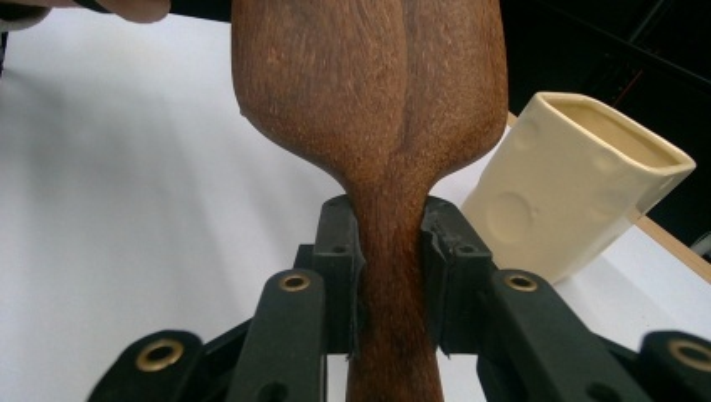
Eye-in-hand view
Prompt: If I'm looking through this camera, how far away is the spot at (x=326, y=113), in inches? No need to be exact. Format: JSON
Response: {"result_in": 4}

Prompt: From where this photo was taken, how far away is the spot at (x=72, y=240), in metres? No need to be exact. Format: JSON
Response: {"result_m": 0.18}

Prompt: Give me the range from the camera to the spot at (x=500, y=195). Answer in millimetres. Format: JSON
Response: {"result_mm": 238}

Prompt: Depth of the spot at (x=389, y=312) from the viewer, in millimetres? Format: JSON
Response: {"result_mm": 83}

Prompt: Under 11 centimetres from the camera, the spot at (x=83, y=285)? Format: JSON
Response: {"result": false}

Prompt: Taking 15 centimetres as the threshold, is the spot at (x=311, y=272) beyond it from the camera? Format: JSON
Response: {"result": false}

